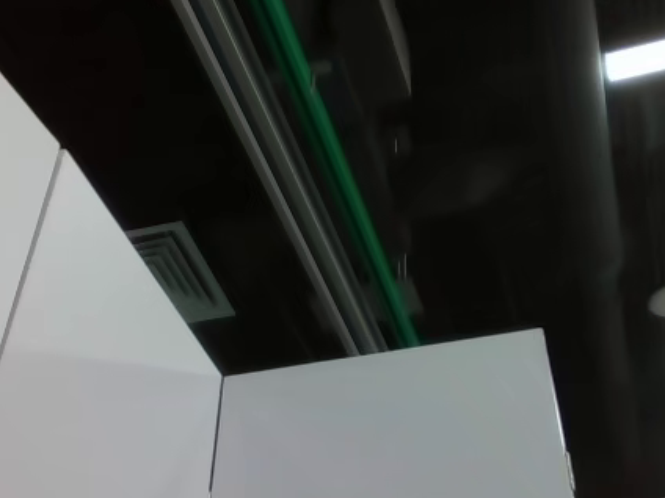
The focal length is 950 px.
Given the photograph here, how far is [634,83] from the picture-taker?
312.2 cm

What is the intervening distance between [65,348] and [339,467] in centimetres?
35.1

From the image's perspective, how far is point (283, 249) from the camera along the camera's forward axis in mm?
2962

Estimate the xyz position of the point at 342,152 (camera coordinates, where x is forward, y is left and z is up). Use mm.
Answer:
(2705, -29, 275)

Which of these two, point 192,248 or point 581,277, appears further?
point 581,277

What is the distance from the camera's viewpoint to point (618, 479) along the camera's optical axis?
17.784ft

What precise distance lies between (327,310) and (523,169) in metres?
0.77

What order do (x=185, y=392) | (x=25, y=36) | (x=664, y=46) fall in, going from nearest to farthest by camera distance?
(x=185, y=392), (x=25, y=36), (x=664, y=46)

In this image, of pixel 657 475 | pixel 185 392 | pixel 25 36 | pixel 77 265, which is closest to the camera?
pixel 77 265

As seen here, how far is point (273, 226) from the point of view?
2.88 m

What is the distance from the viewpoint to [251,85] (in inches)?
94.52

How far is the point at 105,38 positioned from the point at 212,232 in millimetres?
747

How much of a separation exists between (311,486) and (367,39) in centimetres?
169.0

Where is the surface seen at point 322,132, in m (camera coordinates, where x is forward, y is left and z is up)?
(2.560, 0.027, 0.315)

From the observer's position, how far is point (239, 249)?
2972mm

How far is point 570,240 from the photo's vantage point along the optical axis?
135.54 inches

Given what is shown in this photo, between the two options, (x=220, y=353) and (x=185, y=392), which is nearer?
(x=185, y=392)

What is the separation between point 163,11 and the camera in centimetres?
231.2

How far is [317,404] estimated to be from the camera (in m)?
1.10

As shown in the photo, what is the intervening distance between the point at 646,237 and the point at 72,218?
3.22 metres

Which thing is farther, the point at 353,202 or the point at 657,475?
the point at 657,475

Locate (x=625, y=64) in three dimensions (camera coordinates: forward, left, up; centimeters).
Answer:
(282.9, -86.3, 54.5)

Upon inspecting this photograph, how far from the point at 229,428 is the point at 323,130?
5.081 ft
